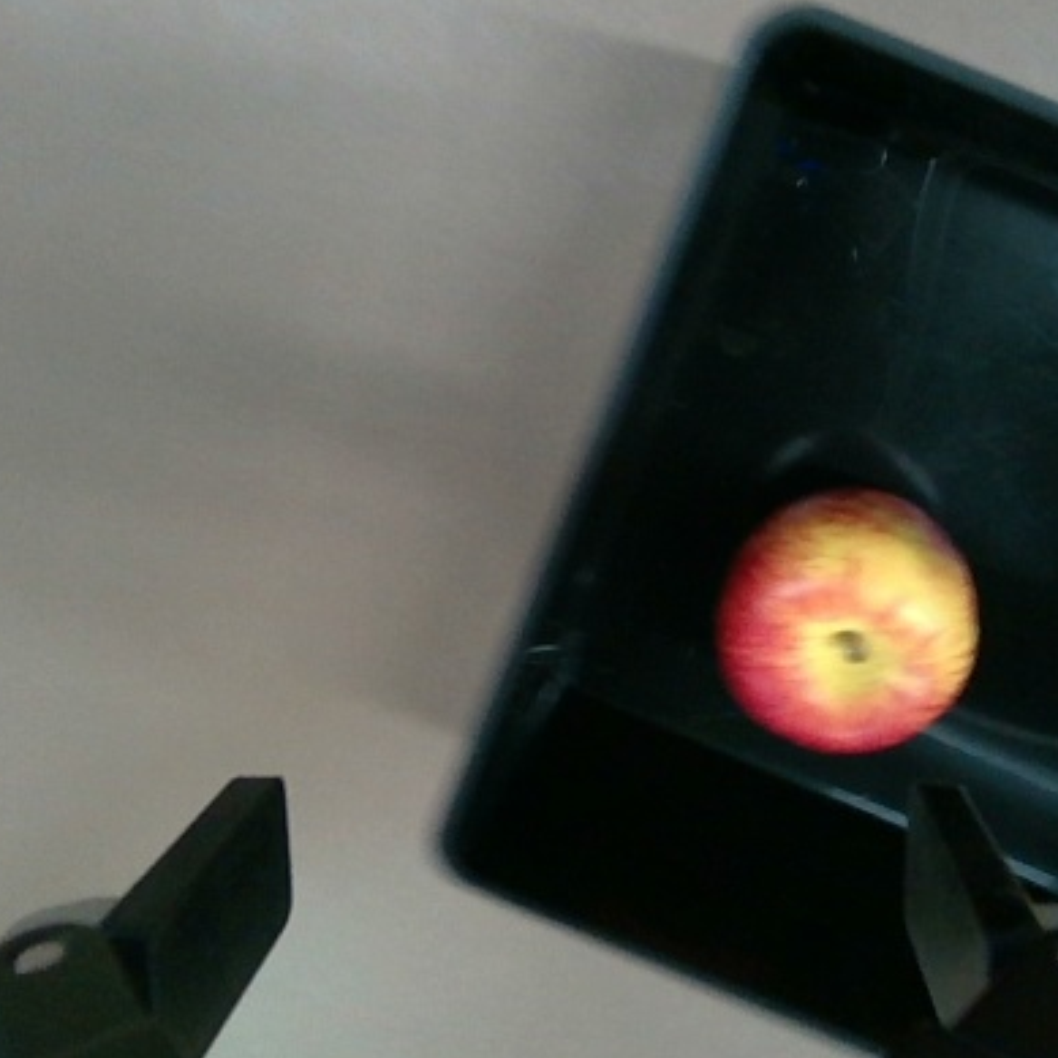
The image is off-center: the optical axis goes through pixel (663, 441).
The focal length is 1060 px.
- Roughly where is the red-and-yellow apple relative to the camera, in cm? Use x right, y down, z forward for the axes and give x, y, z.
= (5.0, 4.8, 28.8)
